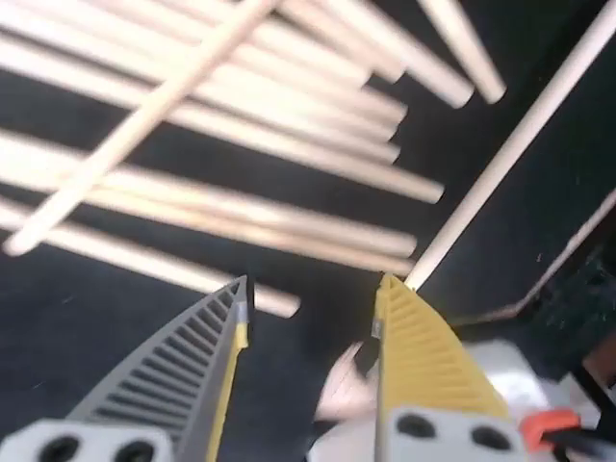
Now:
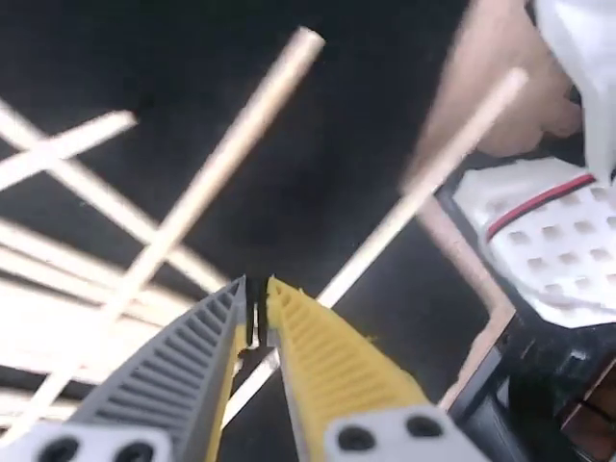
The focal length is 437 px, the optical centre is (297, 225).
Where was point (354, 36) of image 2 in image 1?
out of view
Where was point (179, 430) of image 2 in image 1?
on the gripper
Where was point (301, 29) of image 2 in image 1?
out of view
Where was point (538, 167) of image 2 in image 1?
out of view
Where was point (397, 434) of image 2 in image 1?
on the gripper
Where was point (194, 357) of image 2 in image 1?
on the gripper
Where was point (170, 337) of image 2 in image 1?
on the gripper
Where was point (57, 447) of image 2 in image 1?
on the gripper
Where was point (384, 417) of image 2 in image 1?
on the gripper
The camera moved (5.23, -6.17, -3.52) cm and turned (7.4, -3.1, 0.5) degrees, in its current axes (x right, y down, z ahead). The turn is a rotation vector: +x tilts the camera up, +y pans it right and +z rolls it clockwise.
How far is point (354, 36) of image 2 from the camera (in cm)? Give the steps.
Match in image 1: out of view, so can't triangulate
Depth ≈ 12.2 cm
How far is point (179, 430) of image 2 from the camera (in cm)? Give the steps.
Match in image 1: it moves with the camera, so can't triangulate
Depth ≈ 7.6 cm
